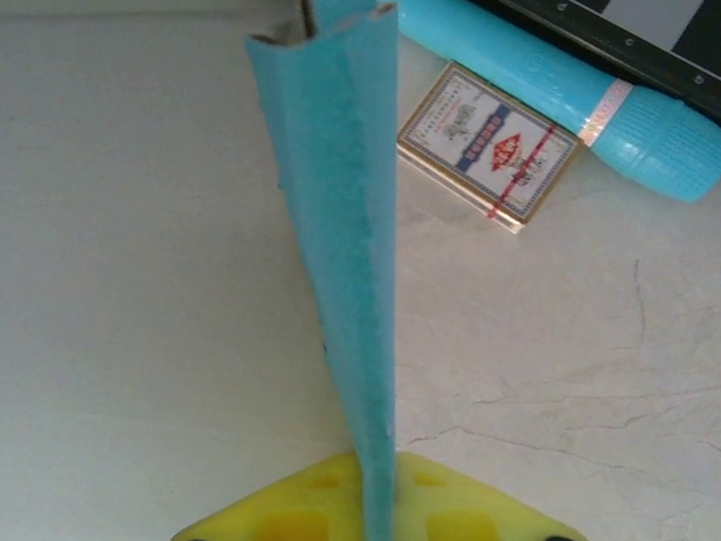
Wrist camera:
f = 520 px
distance from camera to the small printed card pack @ [485, 145]? A rough figure will do.
Around 29 cm
Could you check which is nearer to the camera, the spot at pixel [476, 531] or the spot at pixel [145, 134]?
The spot at pixel [476, 531]
At what distance from the camera does the spot at pixel [498, 72] appear? A rough figure will do.
Around 29 cm
